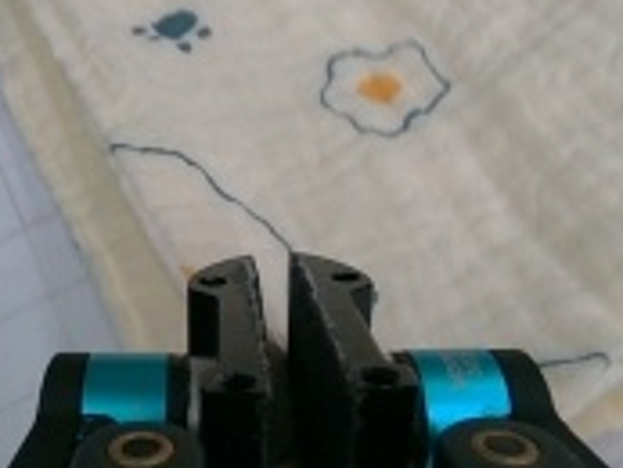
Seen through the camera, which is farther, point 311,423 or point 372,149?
point 372,149

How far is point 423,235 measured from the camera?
0.16m

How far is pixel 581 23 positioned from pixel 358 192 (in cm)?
6.6

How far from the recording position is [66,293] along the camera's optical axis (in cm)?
15.3

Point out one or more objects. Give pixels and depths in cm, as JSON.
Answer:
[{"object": "cloth", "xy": [505, 117], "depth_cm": 17.2}]

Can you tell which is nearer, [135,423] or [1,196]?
[135,423]

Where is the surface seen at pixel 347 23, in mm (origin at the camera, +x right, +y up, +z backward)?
(7, 49, -192)

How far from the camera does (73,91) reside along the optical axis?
18.7 centimetres

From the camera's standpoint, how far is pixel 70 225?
16.3 cm

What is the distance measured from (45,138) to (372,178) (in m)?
0.08

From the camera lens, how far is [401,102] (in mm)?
176

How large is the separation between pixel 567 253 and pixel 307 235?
1.86 inches

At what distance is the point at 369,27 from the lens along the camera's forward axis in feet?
0.63

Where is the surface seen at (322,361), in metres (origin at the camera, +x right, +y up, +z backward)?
(0.001, -0.014, -0.087)

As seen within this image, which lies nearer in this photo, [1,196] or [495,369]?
[495,369]

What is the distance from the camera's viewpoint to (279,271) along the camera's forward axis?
14.9 centimetres

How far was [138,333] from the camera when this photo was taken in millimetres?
143

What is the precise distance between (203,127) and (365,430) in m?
0.11
